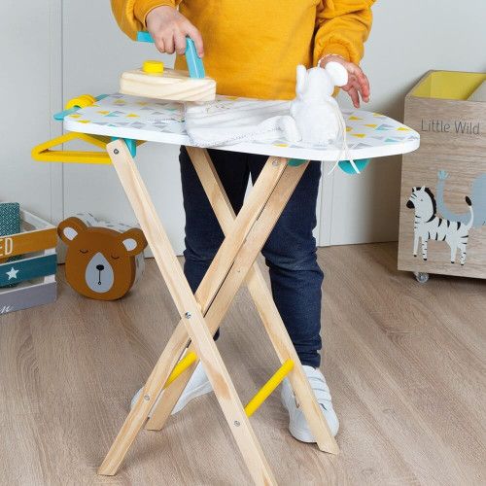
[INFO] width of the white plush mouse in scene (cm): 7
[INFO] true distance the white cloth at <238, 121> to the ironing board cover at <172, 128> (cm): 11
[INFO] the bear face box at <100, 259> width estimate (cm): 19
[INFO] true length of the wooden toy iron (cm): 15
